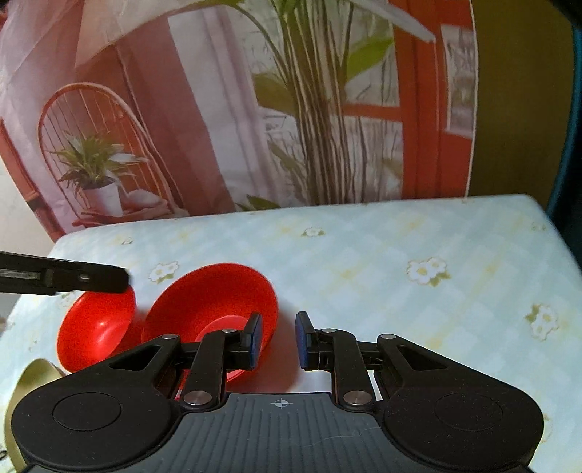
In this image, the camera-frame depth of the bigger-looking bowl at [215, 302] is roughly 24.8 cm.
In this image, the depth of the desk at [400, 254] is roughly 26.7 cm.
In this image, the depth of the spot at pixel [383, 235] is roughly 29.4 cm.
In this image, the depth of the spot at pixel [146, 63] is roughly 30.1 cm.
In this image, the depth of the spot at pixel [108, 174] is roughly 48.3 cm.
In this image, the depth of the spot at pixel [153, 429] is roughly 4.3 cm.
